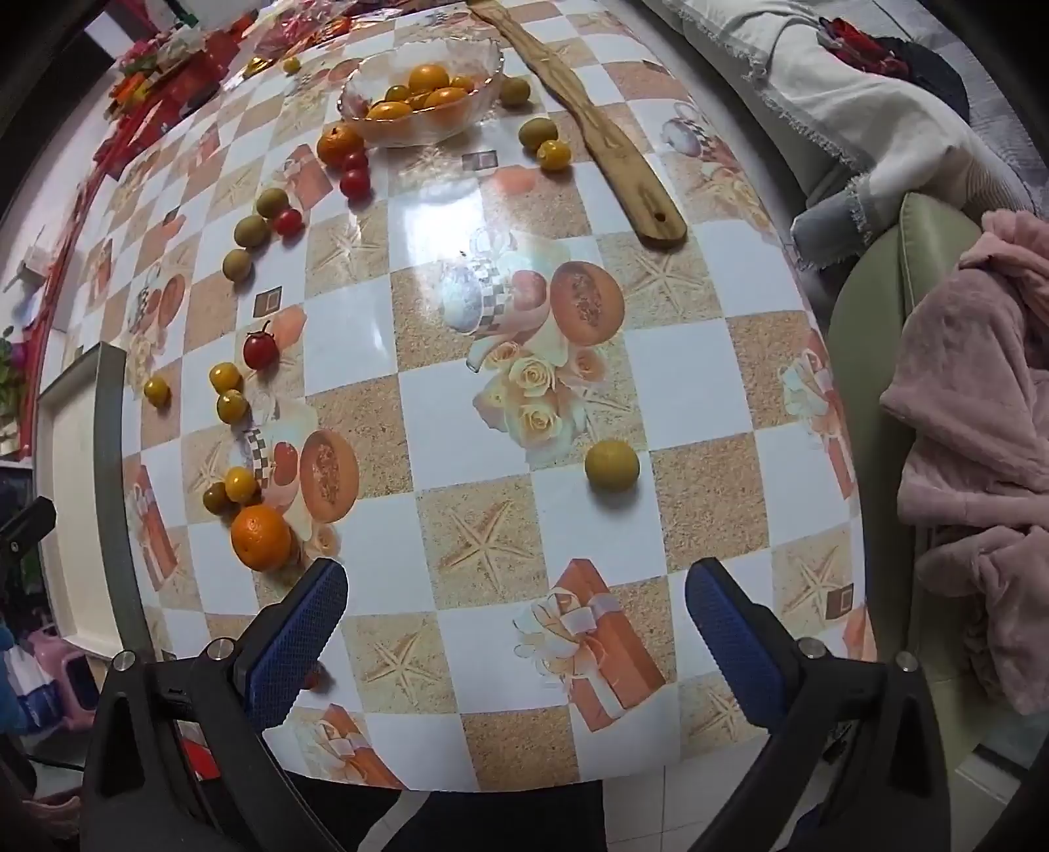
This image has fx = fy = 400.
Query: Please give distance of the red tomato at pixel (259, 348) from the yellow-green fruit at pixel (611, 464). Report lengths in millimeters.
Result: 216 mm
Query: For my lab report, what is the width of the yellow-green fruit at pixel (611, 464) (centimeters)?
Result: 2.7 cm
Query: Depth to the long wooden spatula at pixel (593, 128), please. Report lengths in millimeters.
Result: 214 mm
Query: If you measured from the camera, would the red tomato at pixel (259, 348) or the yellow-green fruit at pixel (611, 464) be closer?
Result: the yellow-green fruit
